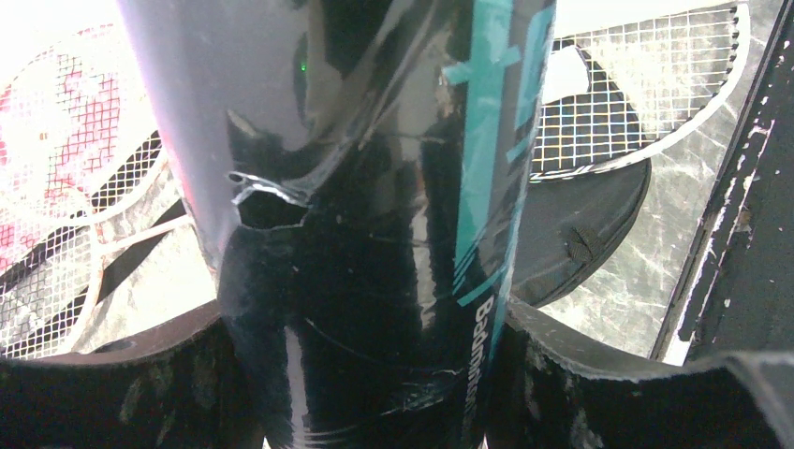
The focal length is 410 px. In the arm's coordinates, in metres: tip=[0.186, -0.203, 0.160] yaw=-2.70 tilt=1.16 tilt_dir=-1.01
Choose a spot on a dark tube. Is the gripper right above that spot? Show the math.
Dark tube: pixel (356, 187)
Where the gripper would land: (379, 274)
Error right in the picture ≈ 0.026 m (measured parallel to the ground, though from here the point appears left of the landing spot)
Error up in the picture ≈ -0.001 m
Picture right, in the arm's axes = (cos(yaw), sin(yaw)) = (cos(-2.70), sin(-2.70)) = (-0.904, -0.427)
Picture up, in the arm's axes = (-sin(yaw), cos(yaw)) = (0.427, -0.904)
Move = error right × picture right + error up × picture up = 0.026 × (-0.904, -0.427) + (-0.001) × (0.427, -0.904) = (-0.024, -0.010) m
Target = tip + move = (0.186, -0.203) + (-0.024, -0.010) = (0.162, -0.213) m
Length of the move = √((-0.024)² + (-0.010)²) = 0.026 m
Lined up (within 0.02 m)? 0.026 ≥ 0.02, so no
